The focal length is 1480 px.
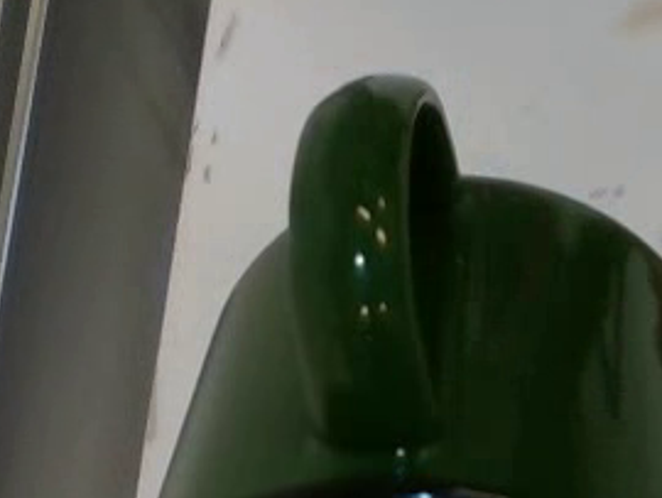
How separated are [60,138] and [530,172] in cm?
19.9

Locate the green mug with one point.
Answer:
(445, 432)

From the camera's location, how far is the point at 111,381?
594 mm

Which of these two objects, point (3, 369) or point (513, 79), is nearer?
point (513, 79)

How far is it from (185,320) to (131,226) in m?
0.05

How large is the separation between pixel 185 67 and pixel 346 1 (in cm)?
7.5

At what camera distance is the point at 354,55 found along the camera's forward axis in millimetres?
569

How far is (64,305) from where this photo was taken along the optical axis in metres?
0.60

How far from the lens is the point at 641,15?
52.2 centimetres

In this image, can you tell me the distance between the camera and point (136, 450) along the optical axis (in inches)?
23.07

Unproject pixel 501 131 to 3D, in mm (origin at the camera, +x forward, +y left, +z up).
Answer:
(537, -61, 43)

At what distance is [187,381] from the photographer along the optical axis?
578 millimetres

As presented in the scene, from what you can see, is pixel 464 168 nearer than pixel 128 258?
Yes

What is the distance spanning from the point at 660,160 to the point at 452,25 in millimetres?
97

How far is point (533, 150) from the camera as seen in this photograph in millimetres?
530

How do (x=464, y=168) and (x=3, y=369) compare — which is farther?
(x=3, y=369)

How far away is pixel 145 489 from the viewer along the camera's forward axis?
58.1 centimetres

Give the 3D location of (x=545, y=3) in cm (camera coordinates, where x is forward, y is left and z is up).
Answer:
(53.9, -7.7, 8.8)
